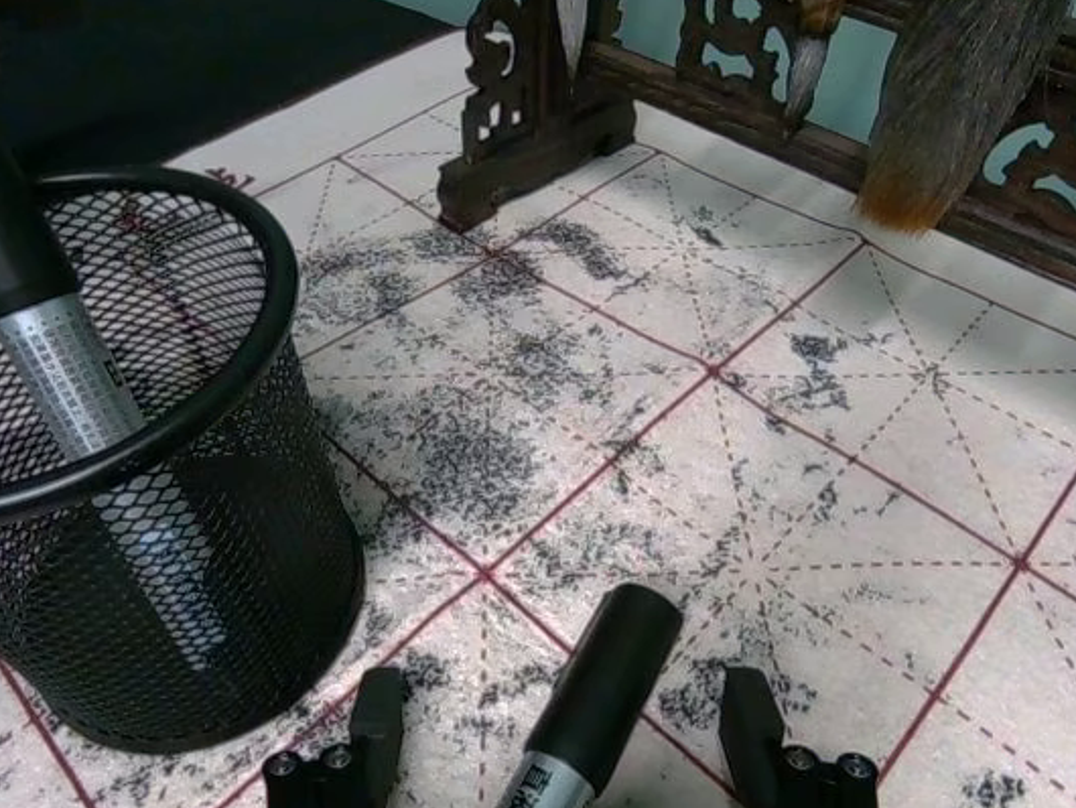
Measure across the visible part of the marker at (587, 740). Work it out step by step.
Physical size ≈ 1.9 cm
Endpoints: (541, 717), (619, 756)
Apparent size = sqrt((619 - 541)^2 + (756 - 717)^2) = 87 px
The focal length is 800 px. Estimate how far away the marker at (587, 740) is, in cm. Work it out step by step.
Distance from the camera = focal length * physical size / apparent size = 800 * 1.9 / 87 = 17.5 cm
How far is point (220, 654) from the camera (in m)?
0.16
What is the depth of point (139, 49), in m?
0.42
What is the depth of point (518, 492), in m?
0.23
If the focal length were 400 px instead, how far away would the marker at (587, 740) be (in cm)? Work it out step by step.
Distance from the camera = focal length * physical size / apparent size = 400 * 1.9 / 87 = 8.7 cm
